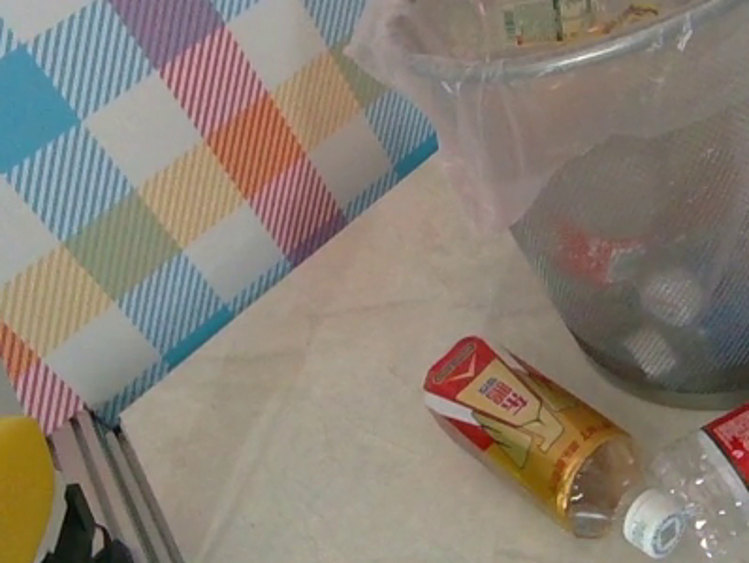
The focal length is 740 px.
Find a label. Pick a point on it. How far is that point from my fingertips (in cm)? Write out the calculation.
Where the fingertips would meet: at (417, 451), depth ≈ 9.3 cm
Label: at (529, 428), depth ≈ 43.4 cm
Forward = object depth - fingertip depth = 43.4 - 9.3 = 34.1 cm
Right of the fingertips ≈ 7.2 cm
Down from the fingertips ≈ 11.6 cm
Distance = sqrt(forward^2 + right^2 + down^2) = sqrt(34.1^2 + 7.2^2 + 11.6^2) = 36.7 cm
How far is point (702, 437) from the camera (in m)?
0.39
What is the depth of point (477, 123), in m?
0.35
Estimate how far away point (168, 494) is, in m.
0.62
